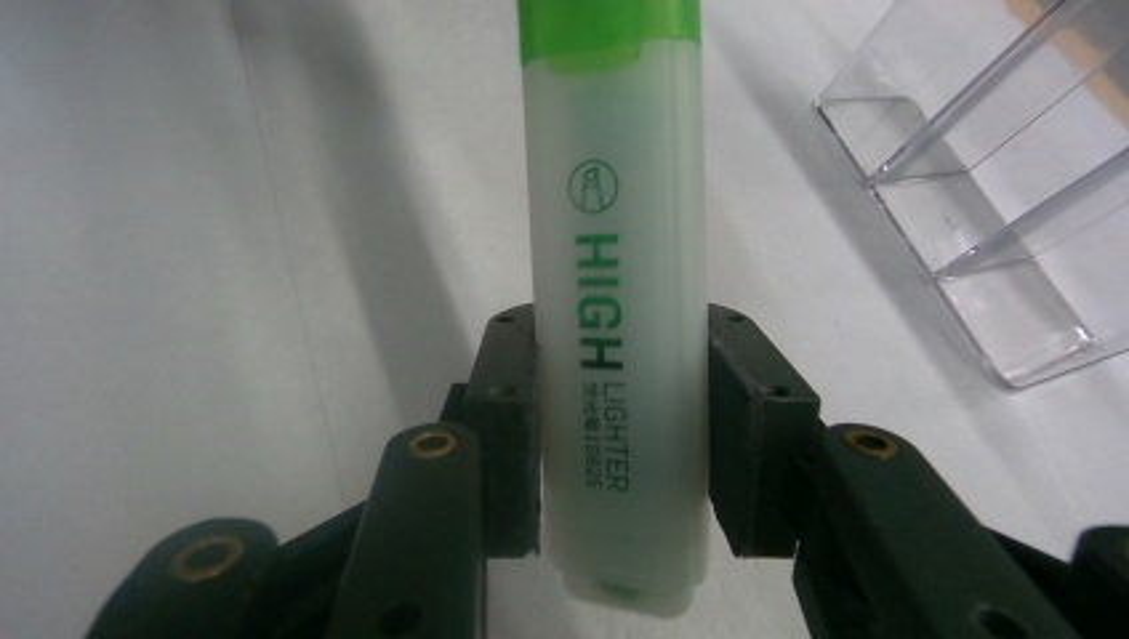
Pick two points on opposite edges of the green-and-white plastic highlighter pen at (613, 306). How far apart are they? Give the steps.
Actual size ≈ 2.4 cm
Edge pixels: (536, 309), (704, 304)
Apparent size = √((704 − 536)² + (309 − 304)²) = 168 px
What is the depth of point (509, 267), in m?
0.154
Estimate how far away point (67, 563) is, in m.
0.101
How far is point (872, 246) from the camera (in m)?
0.198
